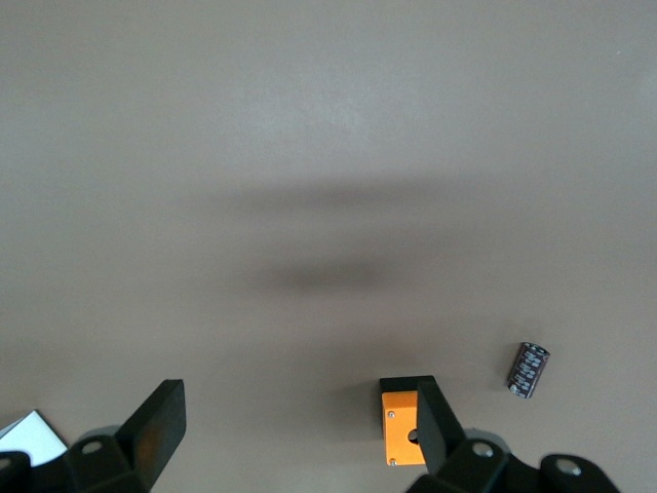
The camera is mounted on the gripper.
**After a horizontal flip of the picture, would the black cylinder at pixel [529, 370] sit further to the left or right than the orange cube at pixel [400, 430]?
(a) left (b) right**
(a) left

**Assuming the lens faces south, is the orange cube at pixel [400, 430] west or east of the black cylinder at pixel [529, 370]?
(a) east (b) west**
(a) east

